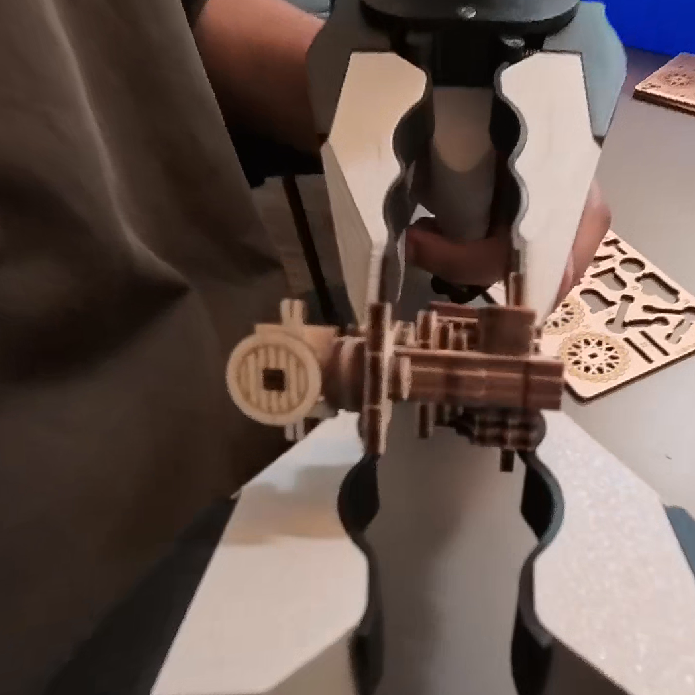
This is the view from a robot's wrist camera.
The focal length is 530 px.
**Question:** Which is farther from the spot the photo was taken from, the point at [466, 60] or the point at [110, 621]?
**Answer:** the point at [466, 60]

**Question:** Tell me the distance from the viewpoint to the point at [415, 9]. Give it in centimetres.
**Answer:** about 18.4 cm

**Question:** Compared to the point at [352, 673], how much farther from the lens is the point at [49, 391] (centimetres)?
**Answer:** about 13.4 cm

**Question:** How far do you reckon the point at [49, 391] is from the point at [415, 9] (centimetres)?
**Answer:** about 17.0 cm

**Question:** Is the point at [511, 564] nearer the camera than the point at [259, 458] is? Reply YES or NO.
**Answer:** YES

